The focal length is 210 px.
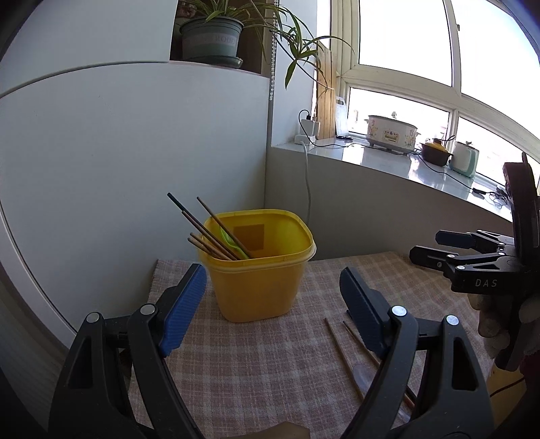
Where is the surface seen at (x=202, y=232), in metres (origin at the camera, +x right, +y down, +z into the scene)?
(-0.082, 0.023, 0.246)

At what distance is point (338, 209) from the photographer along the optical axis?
0.527m

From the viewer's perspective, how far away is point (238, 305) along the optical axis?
25.7 cm

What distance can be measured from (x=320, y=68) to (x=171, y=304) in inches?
35.06

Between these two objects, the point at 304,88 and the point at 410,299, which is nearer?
the point at 410,299

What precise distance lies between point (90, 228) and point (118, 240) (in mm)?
58

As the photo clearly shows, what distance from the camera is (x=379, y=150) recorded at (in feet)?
2.565

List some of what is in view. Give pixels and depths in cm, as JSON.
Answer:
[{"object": "white wall panel", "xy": [117, 162], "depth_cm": 24.0}, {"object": "green spoon", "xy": [231, 241], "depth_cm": 29.7}, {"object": "yellow bin", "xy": [260, 279], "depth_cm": 23.0}, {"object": "checked cloth", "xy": [264, 358], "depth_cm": 23.4}]

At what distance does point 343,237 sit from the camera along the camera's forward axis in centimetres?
54.6

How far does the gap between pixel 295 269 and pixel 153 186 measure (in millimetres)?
262

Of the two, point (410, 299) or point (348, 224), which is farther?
point (348, 224)

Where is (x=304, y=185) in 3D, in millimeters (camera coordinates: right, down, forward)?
(94, -77, 553)

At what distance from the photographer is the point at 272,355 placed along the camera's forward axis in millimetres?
240

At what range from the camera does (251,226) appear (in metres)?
0.321

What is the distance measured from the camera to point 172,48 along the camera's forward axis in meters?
0.335

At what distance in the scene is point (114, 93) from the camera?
0.193 meters

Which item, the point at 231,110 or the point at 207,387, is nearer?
the point at 207,387

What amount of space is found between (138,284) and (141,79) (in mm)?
358
